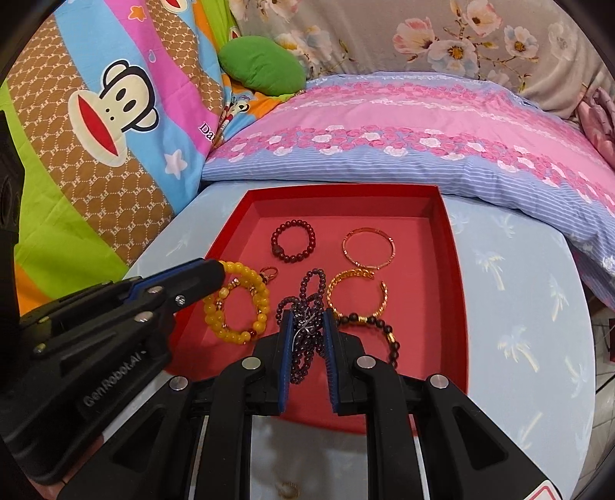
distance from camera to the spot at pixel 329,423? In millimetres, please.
152
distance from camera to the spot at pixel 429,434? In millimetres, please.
52
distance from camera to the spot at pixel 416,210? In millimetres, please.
259
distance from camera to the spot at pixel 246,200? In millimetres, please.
298
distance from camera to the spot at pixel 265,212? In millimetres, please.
322
